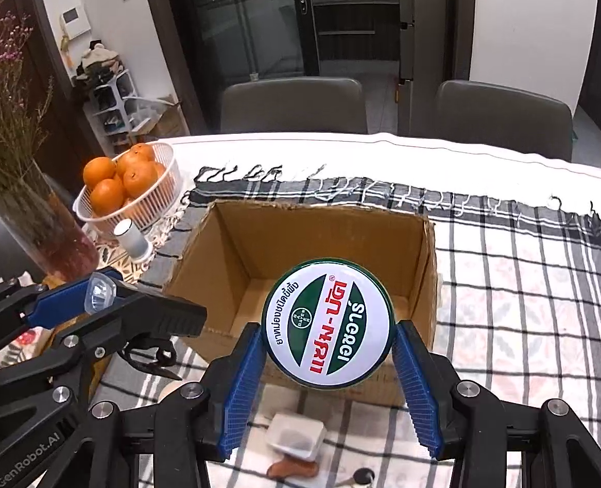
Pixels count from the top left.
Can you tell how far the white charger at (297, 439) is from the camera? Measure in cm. 27.7
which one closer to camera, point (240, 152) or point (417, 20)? point (240, 152)
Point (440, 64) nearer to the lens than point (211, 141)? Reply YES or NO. NO
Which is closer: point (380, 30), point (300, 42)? point (300, 42)
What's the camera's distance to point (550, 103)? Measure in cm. 52.3
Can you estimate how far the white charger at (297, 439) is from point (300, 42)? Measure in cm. 159.4
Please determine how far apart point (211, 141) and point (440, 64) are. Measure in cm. 127.5
